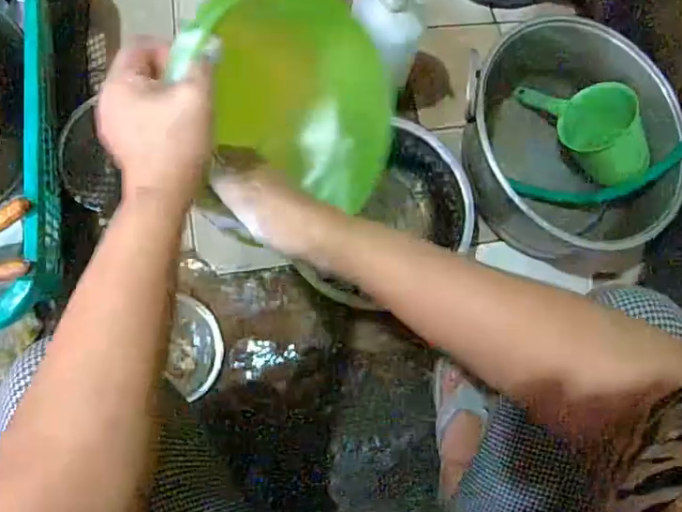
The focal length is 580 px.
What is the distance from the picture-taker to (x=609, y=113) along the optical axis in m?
0.791

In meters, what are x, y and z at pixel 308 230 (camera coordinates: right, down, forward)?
(-0.022, -0.017, 0.392)

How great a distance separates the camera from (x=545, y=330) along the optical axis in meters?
0.353

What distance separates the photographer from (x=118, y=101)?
0.357 metres

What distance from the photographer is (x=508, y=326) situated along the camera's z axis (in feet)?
1.184

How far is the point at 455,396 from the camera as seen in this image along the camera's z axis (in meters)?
0.749

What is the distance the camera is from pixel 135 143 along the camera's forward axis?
1.146ft

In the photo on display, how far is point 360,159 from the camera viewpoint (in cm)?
53.8

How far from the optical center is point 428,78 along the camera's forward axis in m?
0.967

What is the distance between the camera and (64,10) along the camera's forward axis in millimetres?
952
